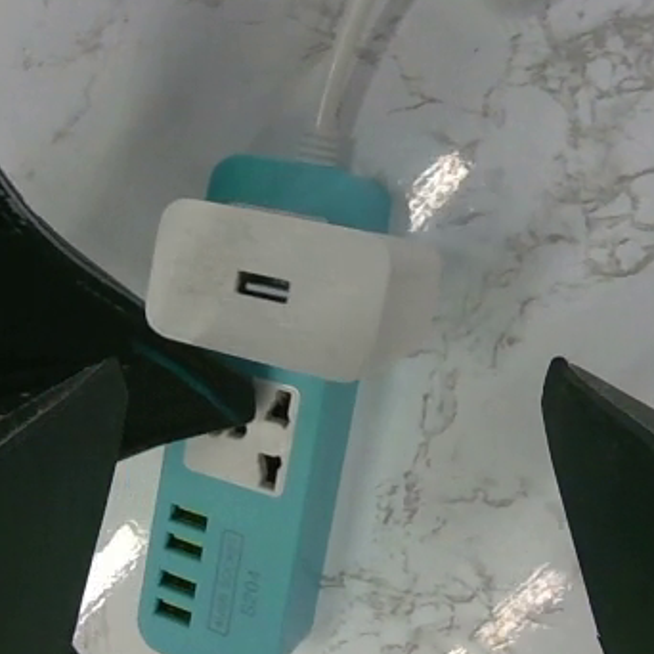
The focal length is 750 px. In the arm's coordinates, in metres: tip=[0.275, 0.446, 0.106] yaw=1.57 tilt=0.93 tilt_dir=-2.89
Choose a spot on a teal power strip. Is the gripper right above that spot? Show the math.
Teal power strip: pixel (236, 553)
Spot straight below the gripper: (339, 380)
Error right in the picture ≈ -0.052 m
Error up in the picture ≈ -0.060 m
Picture right, in the arm's axes = (cos(yaw), sin(yaw)) = (cos(1.57), sin(1.57)) = (0.001, 1.000)
Picture up, in the arm's axes = (-sin(yaw), cos(yaw)) = (-1.000, 0.001)
Move = error right × picture right + error up × picture up = -0.052 × (0.001, 1.000) + (-0.060) × (-1.000, 0.001) = (0.060, -0.052) m
Target = tip + move = (0.275, 0.446) + (0.060, -0.052) = (0.335, 0.394) m
Distance to move = √(0.060² + (-0.052)²) = 0.079 m
Lined up (within 0.02 m)? 0.079 ≥ 0.02, so no
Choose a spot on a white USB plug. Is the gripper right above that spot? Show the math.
White USB plug: pixel (287, 291)
Spot straight below the gripper: (339, 380)
Error right in the picture ≈ -0.012 m
Error up in the picture ≈ 0.019 m
Picture right, in the arm's axes = (cos(yaw), sin(yaw)) = (cos(1.57), sin(1.57)) = (0.001, 1.000)
Picture up, in the arm's axes = (-sin(yaw), cos(yaw)) = (-1.000, 0.001)
Move = error right × picture right + error up × picture up = -0.012 × (0.001, 1.000) + 0.019 × (-1.000, 0.001) = (-0.019, -0.012) m
Target = tip + move = (0.275, 0.446) + (-0.019, -0.012) = (0.256, 0.434) m
Distance to move = √((-0.019)² + (-0.012)²) = 0.022 m
Lined up (within 0.02 m)? 0.022 ≥ 0.02, so no
